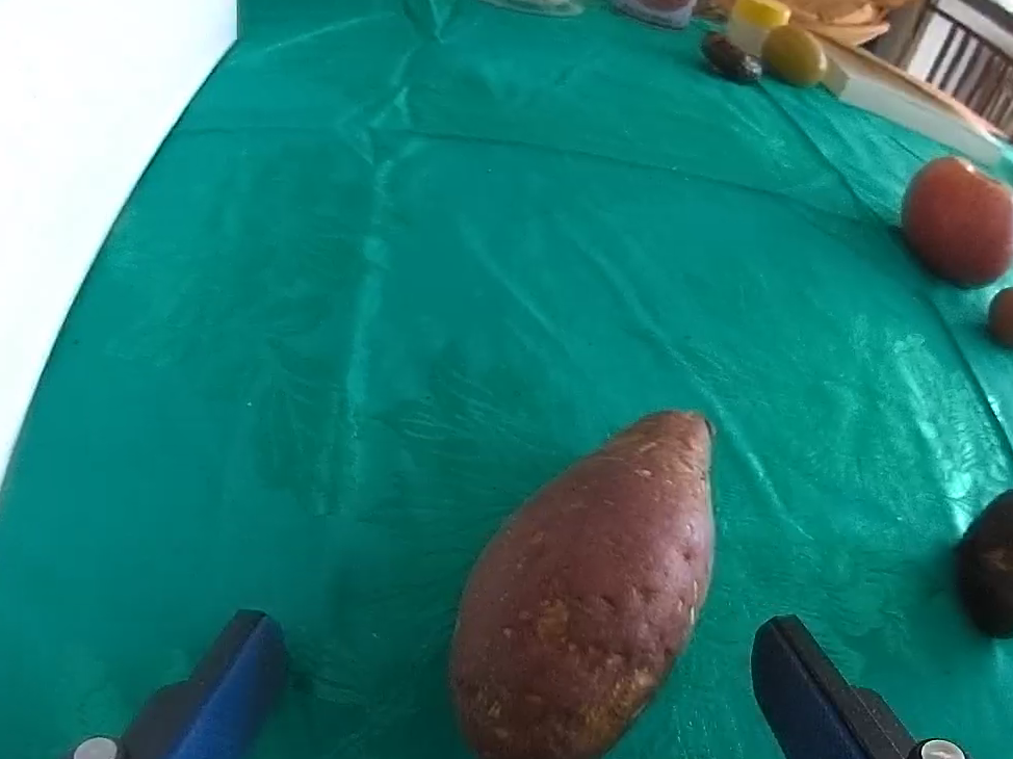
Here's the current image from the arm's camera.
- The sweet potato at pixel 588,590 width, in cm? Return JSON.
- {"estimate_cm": 3.8}
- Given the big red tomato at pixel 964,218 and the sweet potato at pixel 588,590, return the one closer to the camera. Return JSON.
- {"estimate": "sweet potato"}
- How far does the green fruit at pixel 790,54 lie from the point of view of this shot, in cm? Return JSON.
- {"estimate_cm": 38.0}
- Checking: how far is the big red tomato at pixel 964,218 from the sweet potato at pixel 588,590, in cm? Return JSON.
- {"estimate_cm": 27.5}
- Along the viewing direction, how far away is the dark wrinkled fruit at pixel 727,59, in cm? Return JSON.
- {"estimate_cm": 35.4}
